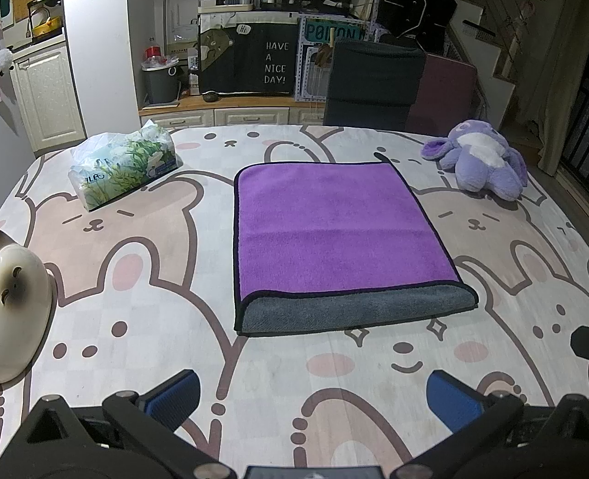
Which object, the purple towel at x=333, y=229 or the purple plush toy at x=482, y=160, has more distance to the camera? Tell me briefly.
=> That's the purple plush toy.
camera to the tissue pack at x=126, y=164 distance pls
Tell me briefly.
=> Roughly 0.495 metres.
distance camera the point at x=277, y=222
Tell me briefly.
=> The depth is 0.481 metres.
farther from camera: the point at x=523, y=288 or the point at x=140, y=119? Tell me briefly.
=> The point at x=140, y=119 is deeper.
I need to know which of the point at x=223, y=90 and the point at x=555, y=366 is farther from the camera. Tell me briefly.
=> The point at x=223, y=90 is further away.
